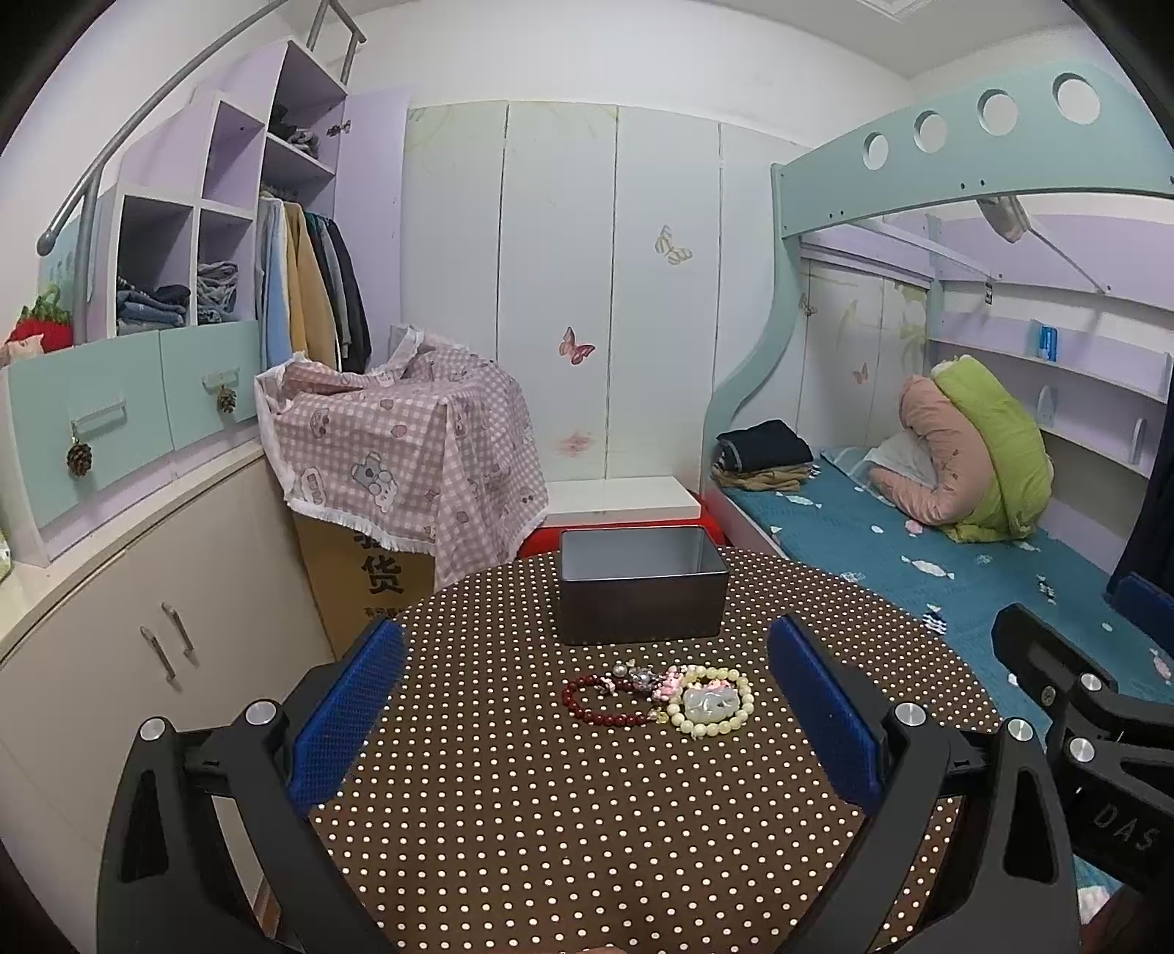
### To look directly at the cardboard box seen at x=360, y=581, should a person facing the camera head-on turn right or left?
right

### Compared with the spot now at the image centre, does the cardboard box seen at x=360, y=581 slip out of the picture later or earlier when the camera turns left?
later

